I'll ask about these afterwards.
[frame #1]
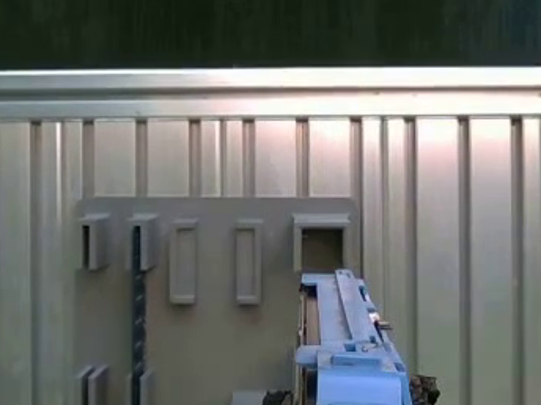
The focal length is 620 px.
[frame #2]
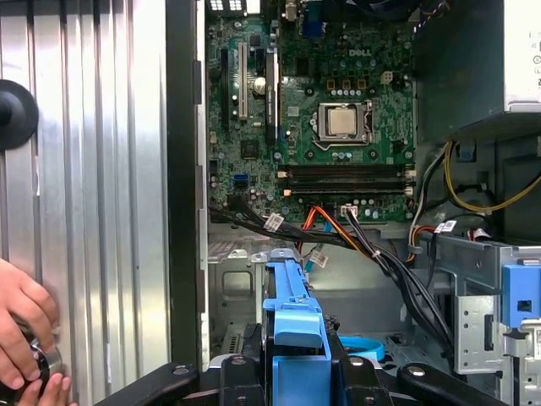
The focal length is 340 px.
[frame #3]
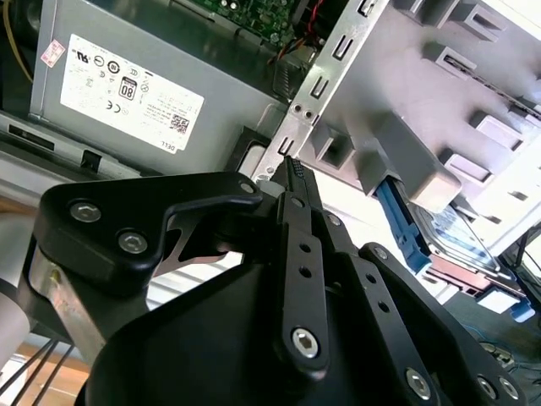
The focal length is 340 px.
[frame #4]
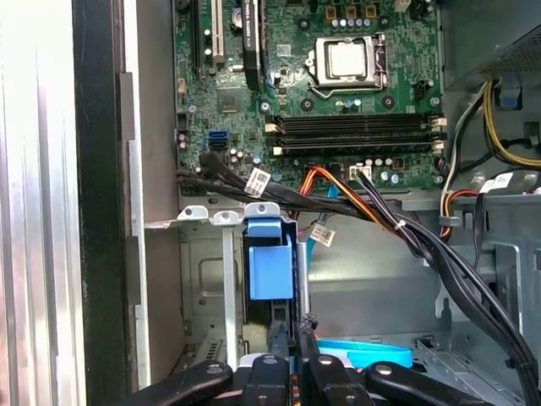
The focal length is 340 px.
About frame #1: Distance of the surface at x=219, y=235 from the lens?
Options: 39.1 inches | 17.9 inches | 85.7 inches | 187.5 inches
17.9 inches
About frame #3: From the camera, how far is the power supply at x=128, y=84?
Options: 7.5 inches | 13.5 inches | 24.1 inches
7.5 inches
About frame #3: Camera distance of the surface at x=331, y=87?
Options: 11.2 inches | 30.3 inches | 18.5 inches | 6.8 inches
6.8 inches
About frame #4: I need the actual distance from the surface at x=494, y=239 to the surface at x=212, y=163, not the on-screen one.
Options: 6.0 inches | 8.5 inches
8.5 inches
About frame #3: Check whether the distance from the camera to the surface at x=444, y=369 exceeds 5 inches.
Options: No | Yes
No
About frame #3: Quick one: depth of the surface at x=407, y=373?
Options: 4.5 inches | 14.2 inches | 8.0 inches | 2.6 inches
2.6 inches
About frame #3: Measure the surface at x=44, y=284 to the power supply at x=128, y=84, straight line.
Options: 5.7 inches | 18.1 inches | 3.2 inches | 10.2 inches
5.7 inches
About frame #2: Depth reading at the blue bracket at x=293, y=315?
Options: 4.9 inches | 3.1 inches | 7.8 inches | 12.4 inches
4.9 inches
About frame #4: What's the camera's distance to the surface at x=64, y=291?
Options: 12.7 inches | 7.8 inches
12.7 inches
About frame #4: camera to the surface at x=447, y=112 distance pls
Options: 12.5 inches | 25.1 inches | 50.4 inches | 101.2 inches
12.5 inches
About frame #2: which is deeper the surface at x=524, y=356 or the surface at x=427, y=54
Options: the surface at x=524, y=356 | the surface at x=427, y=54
the surface at x=427, y=54
